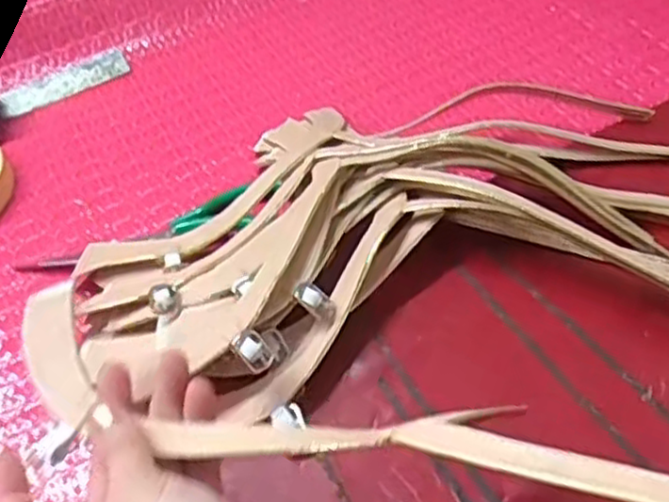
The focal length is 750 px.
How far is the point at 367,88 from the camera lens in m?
0.545

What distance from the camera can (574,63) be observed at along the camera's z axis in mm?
547

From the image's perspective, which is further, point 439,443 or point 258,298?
point 258,298

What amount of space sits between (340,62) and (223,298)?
26.5cm

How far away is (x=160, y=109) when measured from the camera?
55.1cm

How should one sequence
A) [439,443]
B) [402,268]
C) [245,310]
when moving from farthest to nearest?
1. [402,268]
2. [245,310]
3. [439,443]

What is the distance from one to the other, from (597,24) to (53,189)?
0.417 m

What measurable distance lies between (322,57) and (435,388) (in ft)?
1.007

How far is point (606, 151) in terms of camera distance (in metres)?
0.440

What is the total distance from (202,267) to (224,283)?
0.079 ft

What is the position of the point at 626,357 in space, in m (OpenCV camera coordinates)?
(0.141, 0.051, 0.362)

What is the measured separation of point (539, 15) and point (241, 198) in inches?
11.46

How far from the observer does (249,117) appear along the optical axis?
0.535 metres

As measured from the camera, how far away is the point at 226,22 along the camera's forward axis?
613mm

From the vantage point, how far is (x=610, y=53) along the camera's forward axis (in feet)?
1.791

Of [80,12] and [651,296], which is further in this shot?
[80,12]

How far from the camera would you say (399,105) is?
1.739 feet

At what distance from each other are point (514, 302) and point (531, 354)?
32mm

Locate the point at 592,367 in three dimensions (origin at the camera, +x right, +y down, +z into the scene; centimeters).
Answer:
(12.4, 5.6, 36.1)

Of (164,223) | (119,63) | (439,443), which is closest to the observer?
(439,443)

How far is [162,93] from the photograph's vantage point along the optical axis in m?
0.562

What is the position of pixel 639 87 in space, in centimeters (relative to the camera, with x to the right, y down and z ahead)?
(21.3, -11.4, 52.3)

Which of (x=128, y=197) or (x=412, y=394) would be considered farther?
(x=128, y=197)
